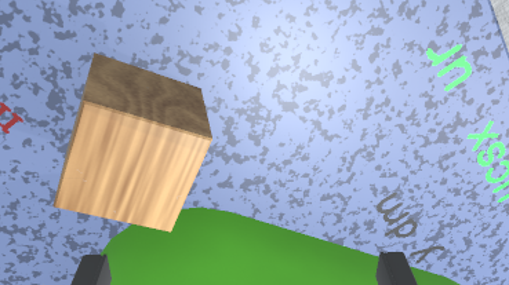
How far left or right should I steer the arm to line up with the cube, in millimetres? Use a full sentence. Centering the tool tip on the cube calls for a sideways translation of 37 millimeters left.
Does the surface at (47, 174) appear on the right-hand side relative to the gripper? no
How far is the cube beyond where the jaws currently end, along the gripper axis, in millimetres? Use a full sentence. In the gripper's forward direction, the gap from the tips to the cube measures 27 millimeters.
